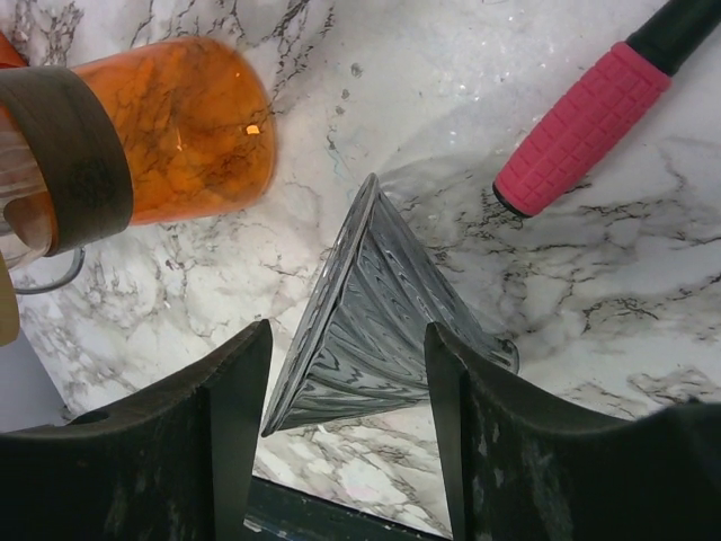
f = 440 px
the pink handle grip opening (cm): 2.1
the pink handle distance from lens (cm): 12.0
